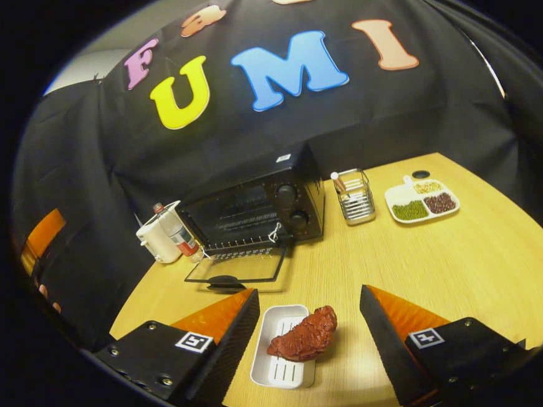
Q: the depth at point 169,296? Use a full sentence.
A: Measured from the camera, point 169,296 is 43.3 cm away.
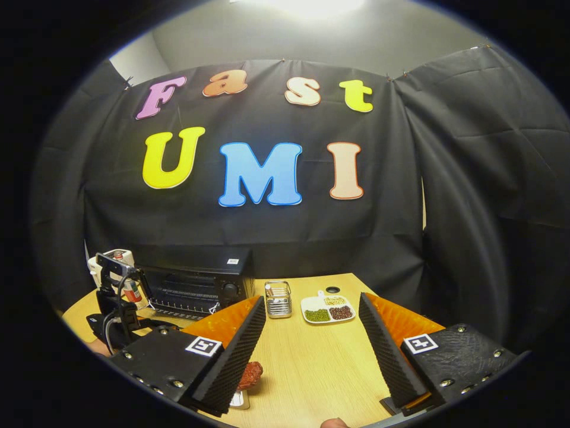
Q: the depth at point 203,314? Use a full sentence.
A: Measured from the camera, point 203,314 is 40.3 cm away.
